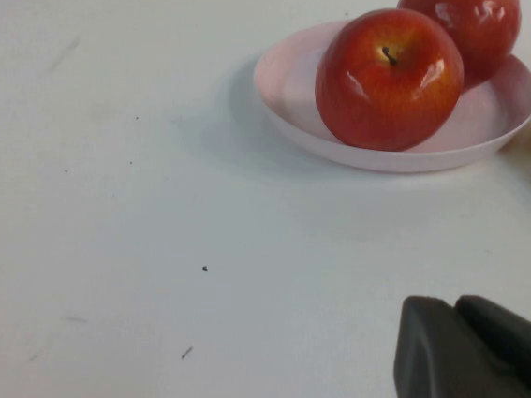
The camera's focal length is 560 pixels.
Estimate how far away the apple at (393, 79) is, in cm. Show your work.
Actual span ≈ 7.9 cm
Edges: (316, 79), (463, 79)
Span in pixels = 463 − 316 = 147 px
Distance from the camera = focal length × actual span ÷ span in pixels = 560 × 7.9 ÷ 147 = 30.1 cm
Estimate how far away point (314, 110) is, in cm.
39.4
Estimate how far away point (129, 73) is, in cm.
46.0
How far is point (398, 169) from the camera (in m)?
0.331
